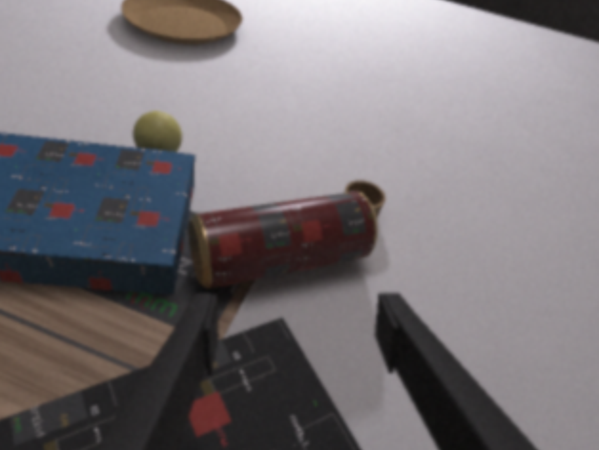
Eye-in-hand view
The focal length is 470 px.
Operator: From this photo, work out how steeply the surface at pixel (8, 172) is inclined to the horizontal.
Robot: 0 deg
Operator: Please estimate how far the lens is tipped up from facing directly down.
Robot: 47 deg
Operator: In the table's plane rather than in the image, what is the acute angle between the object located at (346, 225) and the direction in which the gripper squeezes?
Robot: 19 deg
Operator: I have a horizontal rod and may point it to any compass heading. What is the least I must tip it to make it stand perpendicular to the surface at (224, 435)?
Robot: 90 deg
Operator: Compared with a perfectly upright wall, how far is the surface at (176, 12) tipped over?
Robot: 88 deg
